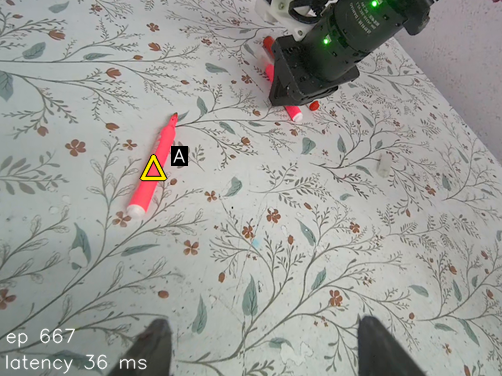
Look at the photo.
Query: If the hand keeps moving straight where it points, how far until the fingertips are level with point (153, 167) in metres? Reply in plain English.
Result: Point (153, 167) is 0.19 metres ahead.
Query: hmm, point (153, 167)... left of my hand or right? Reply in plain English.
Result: Looks like left.
